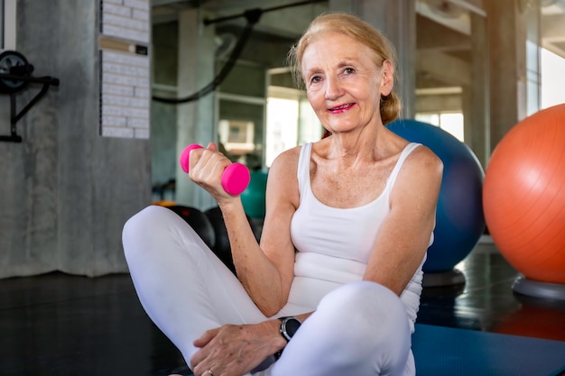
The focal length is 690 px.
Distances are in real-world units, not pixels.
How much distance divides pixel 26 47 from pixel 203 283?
10.2 ft

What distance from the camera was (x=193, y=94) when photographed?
8.93 metres

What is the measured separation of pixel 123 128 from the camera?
4.01 metres

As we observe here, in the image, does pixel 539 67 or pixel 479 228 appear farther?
pixel 539 67

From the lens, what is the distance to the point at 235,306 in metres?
1.44

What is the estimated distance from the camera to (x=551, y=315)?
2.81 metres

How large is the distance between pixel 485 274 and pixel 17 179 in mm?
2763

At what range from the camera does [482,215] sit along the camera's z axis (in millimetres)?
3482

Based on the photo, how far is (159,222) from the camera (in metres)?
1.37

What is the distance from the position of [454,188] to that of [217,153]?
7.47 ft

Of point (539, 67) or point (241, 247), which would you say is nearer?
point (241, 247)

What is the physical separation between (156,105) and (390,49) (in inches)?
381

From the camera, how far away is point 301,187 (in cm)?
155

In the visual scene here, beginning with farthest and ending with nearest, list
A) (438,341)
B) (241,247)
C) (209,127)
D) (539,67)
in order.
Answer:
(209,127) > (539,67) > (438,341) > (241,247)

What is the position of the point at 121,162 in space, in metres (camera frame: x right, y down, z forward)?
(-0.94, -0.15, 4.00)

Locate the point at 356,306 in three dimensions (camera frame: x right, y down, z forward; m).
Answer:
(0.11, 0.18, 1.06)

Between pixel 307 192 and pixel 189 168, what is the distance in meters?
0.33

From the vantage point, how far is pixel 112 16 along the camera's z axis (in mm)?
3955

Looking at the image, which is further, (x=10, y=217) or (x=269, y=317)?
(x=10, y=217)

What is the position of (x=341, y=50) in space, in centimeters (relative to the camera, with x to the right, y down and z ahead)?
(12, -29, 144)

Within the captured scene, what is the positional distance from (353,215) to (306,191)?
138mm

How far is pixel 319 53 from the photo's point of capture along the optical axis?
4.79 ft

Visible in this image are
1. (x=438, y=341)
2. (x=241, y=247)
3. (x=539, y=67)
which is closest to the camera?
(x=241, y=247)
